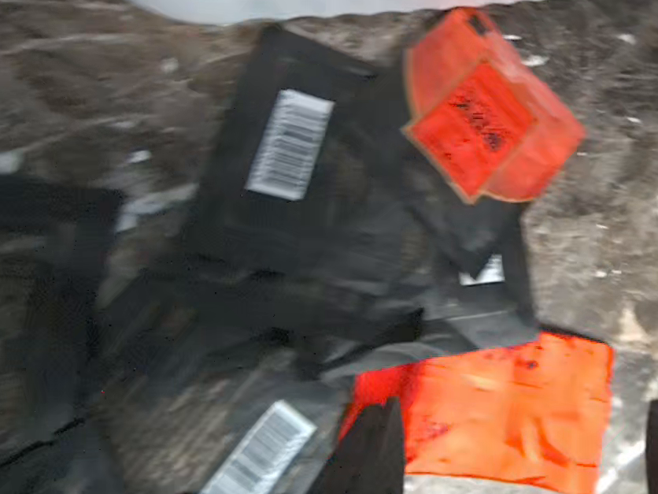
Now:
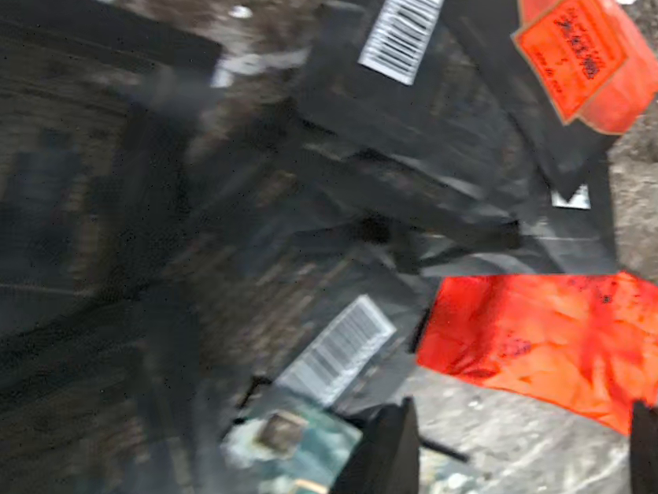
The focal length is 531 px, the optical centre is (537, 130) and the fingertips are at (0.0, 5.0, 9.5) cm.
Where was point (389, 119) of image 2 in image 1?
[282, 236]
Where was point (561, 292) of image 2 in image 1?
[478, 368]
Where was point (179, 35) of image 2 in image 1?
[79, 192]
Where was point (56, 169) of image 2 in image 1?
out of view
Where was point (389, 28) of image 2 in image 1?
[276, 149]
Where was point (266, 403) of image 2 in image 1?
out of view
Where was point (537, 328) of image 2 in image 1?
[455, 408]
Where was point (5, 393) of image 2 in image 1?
out of view
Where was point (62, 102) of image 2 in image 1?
out of view
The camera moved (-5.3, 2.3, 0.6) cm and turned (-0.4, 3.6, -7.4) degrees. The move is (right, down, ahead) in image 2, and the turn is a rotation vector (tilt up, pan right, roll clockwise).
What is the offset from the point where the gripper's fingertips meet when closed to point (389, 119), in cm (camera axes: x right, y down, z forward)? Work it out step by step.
In image 1: (282, 236)
Lens distortion: small
Without the rotation = (282, 236) rotated by (0.4, -3.6, 7.4) degrees = (228, 199)
Shift in x = 228 - 389 = -161 px
Pixels from centre = 228 - 537 = -309 px
Depth = (focal length * move right - pixels from centre * move ahead) / shift = (531 * (-5.3) - (-309) * 0.6) / (-161) = (-2814.3 - (-185.4)) / (-161) = -2628.9 / (-161) = 16.3 cm
Right of the camera = (x - centre x) * depth / focal length = (389 - 537) * 16.3 / 531 = -4.5 cm
Down from the camera = (y - centre y) * depth / focal length = (119 - 130) * 16.3 / 531 = -0.3 cm
From the fingertips = (right, down, depth) - fingertips = (-4.5, -0.3, 16.3) - (0.0, 5.0, 9.5) = (-4.5, -5.3, 6.8) cm
Between the fingers? no
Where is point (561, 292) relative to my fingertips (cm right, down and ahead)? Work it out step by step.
In image 1: (478, 368)
Lens distortion: small
Without the rotation = (478, 368) rotated by (0.4, -3.6, 7.4) degrees = (414, 354)
Shift in x = 414 - 561 = -147 px
Pixels from centre = 414 - 537 = -123 px
Depth = (focal length * move right - pixels from centre * move ahead) / shift = (531 * (-5.3) - (-123) * 0.6) / (-147) = (-2814.3 - (-73.8)) / (-147) = -2740.5 / (-147) = 18.6 cm
Right of the camera: about 0.8 cm
Down from the camera: about 5.3 cm
From the fingertips = (right, down, depth) - fingertips = (0.8, 5.3, 18.6) - (0.0, 5.0, 9.5) = (0.8, 0.3, 9.1) cm
Between the fingers? no
